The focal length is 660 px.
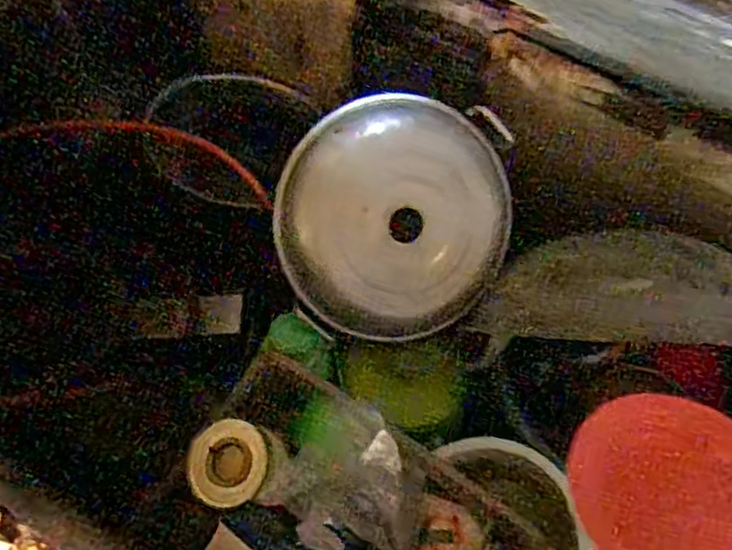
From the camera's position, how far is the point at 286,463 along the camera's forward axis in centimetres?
75.3

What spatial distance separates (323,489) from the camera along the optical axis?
743 mm

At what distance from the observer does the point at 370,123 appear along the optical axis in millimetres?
977

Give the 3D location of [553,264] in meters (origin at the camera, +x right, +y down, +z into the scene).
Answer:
(0.295, -0.016, 1.045)

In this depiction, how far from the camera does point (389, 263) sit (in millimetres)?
1002

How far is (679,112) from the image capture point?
1.012 metres

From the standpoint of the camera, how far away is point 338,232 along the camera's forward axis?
987 millimetres

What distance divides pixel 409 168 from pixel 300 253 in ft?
0.671

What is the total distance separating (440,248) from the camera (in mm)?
1002

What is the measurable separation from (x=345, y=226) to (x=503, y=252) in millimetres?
254

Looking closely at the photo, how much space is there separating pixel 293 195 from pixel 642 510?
638 mm

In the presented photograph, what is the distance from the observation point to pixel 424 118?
987 millimetres

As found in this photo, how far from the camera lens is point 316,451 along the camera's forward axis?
0.760 metres

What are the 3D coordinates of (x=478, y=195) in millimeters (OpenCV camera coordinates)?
(171, -120, 1009)

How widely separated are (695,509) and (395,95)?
681 mm

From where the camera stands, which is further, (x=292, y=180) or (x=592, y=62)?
(x=592, y=62)

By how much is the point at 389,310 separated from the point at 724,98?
0.580 metres

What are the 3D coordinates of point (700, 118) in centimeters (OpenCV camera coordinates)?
(50.2, -23.5, 99.8)

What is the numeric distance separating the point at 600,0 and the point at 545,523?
775 mm
